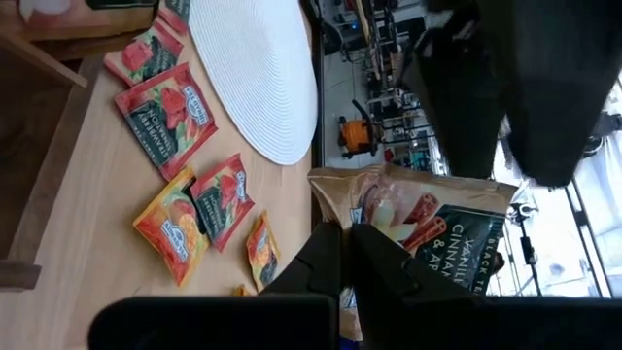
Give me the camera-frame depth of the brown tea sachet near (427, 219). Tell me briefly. Somewhere near 0.116 metres.
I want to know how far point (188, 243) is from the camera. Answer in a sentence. The depth is 0.226 metres.
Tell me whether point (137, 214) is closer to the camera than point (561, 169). No
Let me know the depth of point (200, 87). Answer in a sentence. I'd say 0.279 metres.
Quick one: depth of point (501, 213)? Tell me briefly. 0.115 metres from the camera.
